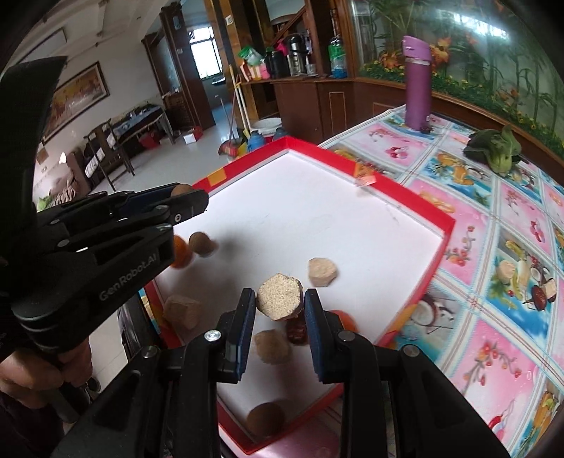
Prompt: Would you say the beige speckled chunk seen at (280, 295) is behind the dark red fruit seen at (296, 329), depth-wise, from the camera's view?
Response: No.

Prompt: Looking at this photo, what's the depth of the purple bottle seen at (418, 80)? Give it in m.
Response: It's roughly 0.290m from the lens.

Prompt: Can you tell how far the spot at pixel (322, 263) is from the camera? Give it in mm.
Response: Maybe 170mm.

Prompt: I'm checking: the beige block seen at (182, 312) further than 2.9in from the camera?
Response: Yes.

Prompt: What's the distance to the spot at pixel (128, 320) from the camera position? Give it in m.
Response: About 0.174m from the camera.

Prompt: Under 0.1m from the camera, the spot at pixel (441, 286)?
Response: No.

